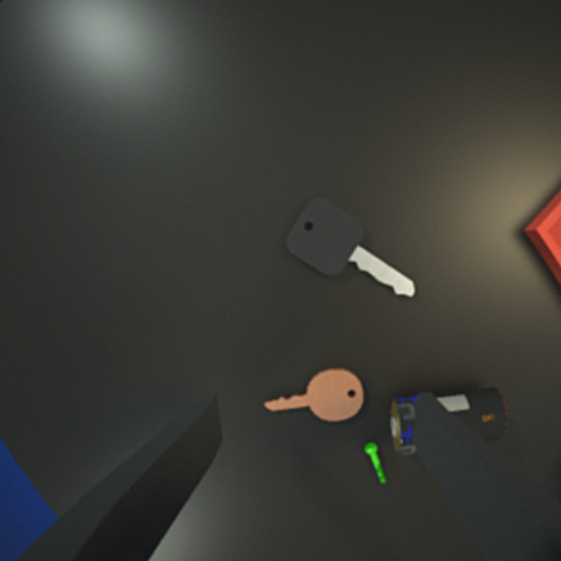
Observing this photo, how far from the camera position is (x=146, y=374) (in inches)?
6.56

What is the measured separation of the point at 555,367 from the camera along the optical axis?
13.5 centimetres

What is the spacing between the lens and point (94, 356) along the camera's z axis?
0.17 meters

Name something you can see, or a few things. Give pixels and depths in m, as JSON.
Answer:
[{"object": "bolt", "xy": [374, 457], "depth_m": 0.148}, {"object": "battery", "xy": [465, 405], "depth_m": 0.124}, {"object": "key", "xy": [327, 395], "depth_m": 0.150}]

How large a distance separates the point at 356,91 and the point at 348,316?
0.348 feet

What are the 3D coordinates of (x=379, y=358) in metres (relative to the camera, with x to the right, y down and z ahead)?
(0.045, 0.035, 0.149)

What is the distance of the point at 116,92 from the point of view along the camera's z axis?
160mm

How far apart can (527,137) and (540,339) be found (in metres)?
0.10

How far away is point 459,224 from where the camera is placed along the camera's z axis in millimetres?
140

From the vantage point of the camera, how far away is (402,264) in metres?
0.14

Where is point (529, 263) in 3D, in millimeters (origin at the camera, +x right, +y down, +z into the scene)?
(118, -12, 135)

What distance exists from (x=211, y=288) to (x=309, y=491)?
118mm

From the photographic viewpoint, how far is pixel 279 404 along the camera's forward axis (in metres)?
0.15

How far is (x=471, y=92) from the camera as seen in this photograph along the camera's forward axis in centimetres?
13.4

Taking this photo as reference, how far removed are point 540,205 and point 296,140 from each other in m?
0.12
